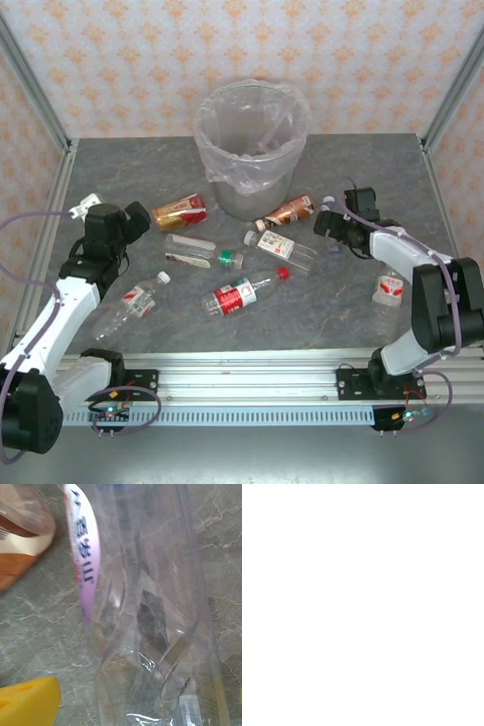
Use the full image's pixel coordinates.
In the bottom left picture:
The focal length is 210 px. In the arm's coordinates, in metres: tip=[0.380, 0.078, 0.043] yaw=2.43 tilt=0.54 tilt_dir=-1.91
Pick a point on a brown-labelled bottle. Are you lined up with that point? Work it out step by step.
Brown-labelled bottle: at (4, 553)
Going straight down, the gripper lands at: (160, 671)
Offset right in the picture ≈ -0.067 m
Offset up in the picture ≈ 0.061 m
Picture right, in the arm's axes = (cos(yaw), sin(yaw)) = (cos(2.43), sin(2.43)) = (-0.757, 0.653)
Picture up, in the arm's axes = (-sin(yaw), cos(yaw)) = (-0.653, -0.757)
Move = offset right × picture right + offset up × picture up = -0.067 × (-0.757, 0.653) + 0.061 × (-0.653, -0.757) = (0.011, -0.090) m
Target = tip + move = (0.380, 0.078) + (0.011, -0.090) = (0.391, -0.012) m
Distance to move = √(0.011² + (-0.090)²) = 0.091 m
Lined up (within 0.02 m)? 0.091 ≥ 0.02, so no
